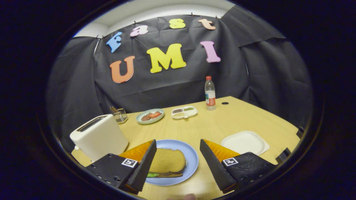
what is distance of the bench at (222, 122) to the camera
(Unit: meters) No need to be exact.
About 0.40 meters from the camera.
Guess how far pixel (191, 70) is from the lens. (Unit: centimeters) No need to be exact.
Pixel (191, 70) sits about 83 centimeters away.
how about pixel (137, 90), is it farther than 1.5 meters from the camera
No
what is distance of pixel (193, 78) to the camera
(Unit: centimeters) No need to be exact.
It's roughly 85 centimeters from the lens.
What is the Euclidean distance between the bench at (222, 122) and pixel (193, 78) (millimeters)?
Roughly 594 millimeters in a straight line.
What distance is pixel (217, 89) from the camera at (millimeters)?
Its depth is about 895 millimeters.
